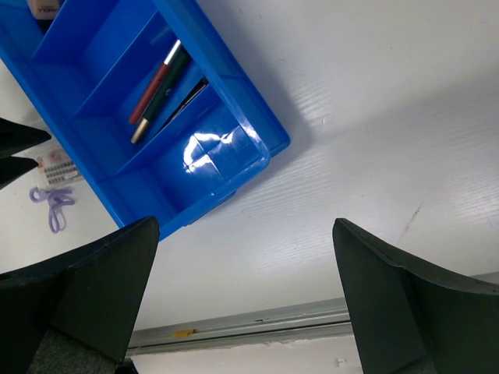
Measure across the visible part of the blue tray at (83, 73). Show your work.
Real span ≈ 20.7 cm
Edges: (57, 138), (214, 29)
Span in the image = √((214 − 57)² + (138 − 29)²) = 191 px
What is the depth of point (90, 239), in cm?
48.9
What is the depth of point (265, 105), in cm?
32.1
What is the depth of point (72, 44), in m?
0.362
